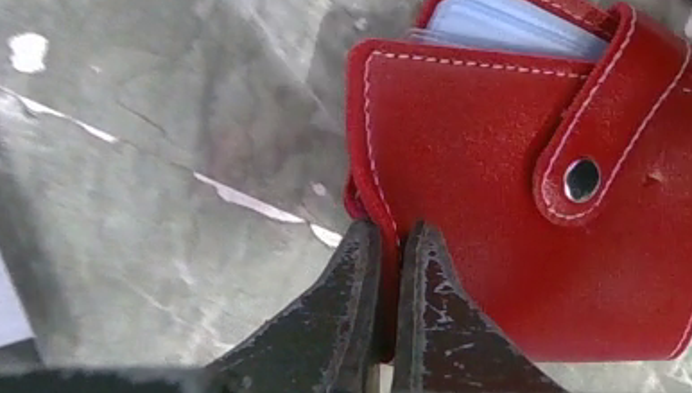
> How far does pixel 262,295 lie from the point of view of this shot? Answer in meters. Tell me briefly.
Roughly 0.174 meters.
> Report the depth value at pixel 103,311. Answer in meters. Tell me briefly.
I'd estimate 0.166 meters.
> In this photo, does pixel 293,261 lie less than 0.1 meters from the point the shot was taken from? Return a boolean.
False
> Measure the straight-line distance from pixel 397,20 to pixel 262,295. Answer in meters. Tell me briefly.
It's about 0.066 meters.
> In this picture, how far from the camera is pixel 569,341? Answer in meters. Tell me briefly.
Estimated at 0.178 meters.
